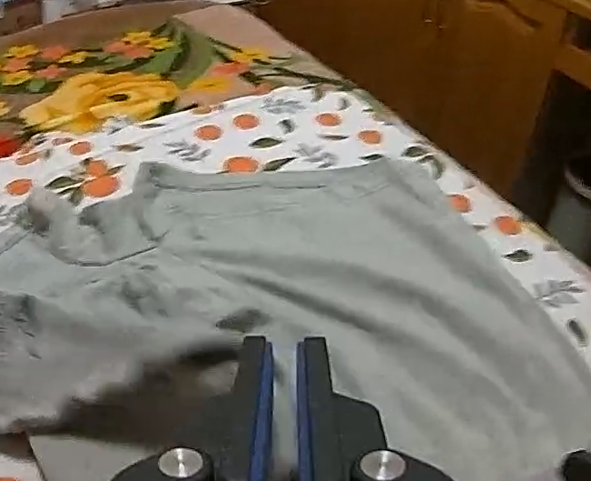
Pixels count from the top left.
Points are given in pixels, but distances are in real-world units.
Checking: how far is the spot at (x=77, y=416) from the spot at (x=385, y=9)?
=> Roughly 1.544 metres.
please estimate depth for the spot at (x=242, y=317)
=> I'd estimate 0.281 metres.
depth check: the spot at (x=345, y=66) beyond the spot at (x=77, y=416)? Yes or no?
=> Yes.
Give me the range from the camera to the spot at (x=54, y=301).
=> Estimated at 0.262 metres.
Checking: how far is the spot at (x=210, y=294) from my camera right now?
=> 0.286 metres or so.
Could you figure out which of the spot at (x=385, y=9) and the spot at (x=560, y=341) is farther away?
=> That's the spot at (x=385, y=9).
